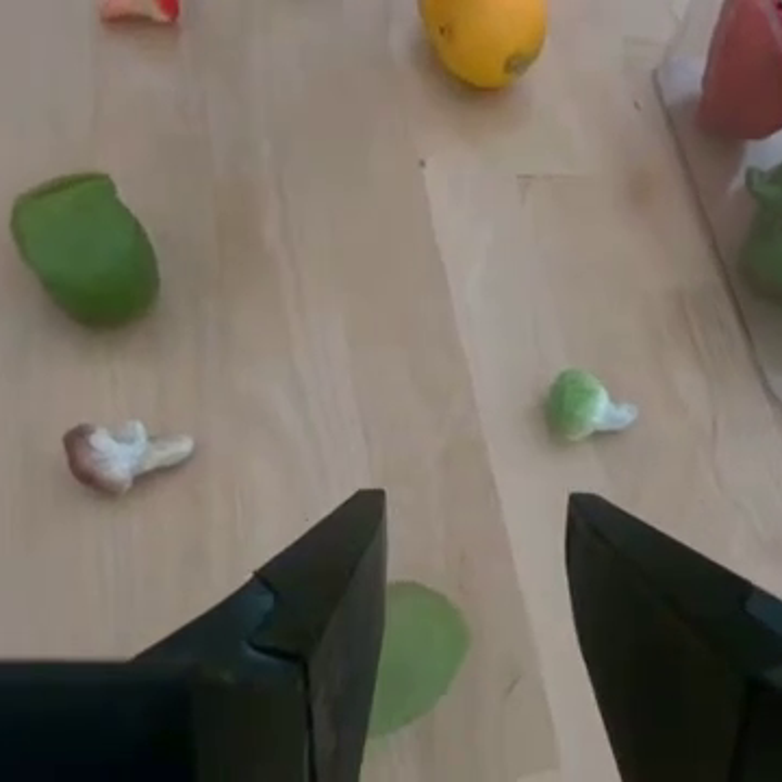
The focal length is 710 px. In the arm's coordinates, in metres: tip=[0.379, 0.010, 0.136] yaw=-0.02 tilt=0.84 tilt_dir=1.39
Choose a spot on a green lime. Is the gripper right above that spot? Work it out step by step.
Green lime: pixel (411, 650)
Spot straight below the gripper: (373, 643)
Error right in the image ≈ 0.006 m
Error up in the image ≈ -0.007 m
Image right, in the arm's axes = (cos(yaw), sin(yaw)) = (cos(-0.02), sin(-0.02)) = (1.000, -0.020)
Image up, in the arm's axes = (-sin(yaw), cos(yaw)) = (0.020, 1.000)
Move = error right × image right + error up × image up = 0.006 × (1.000, -0.020) + (-0.007) × (0.020, 1.000) = (0.006, -0.007) m
Target = tip + move = (0.379, 0.010) + (0.006, -0.007) = (0.385, 0.003) m
Distance to move = √(0.006² + (-0.007)²) = 0.009 m
Lined up (within 0.02 m)? 0.009 < 0.02, so yes
